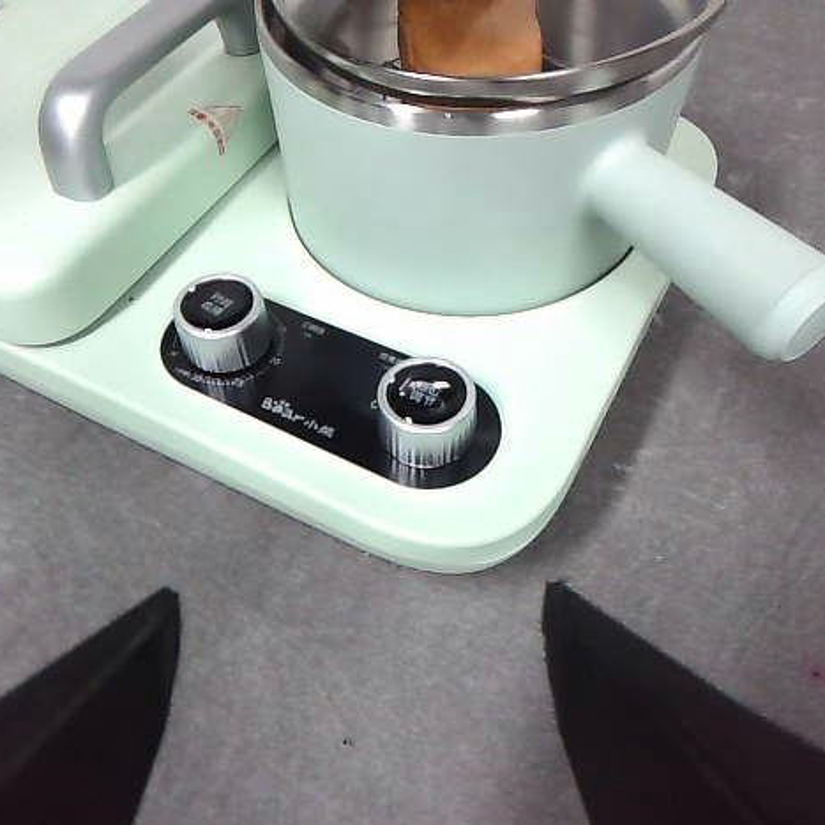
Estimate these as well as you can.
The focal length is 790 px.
In the eye-in-hand camera, how far vertically is the chrome handle from the gripper's approach line?

Up 81 millimeters

How deep is the chrome handle relative to the fingertips, in the gripper's pointing direction?

209 millimeters

Is the chrome handle to your left, gripper-wise? Answer yes or no.

Yes

